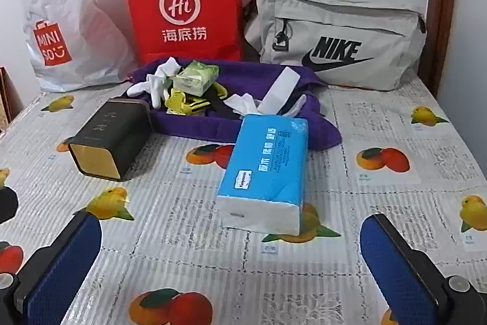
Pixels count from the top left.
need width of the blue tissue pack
About 3.4 in.
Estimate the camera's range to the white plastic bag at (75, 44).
About 22.5 in.
